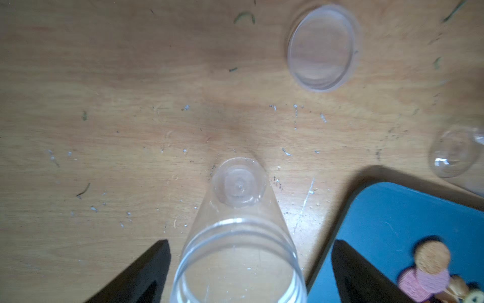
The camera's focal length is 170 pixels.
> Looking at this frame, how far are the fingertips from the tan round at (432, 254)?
Roughly 28.2 cm.
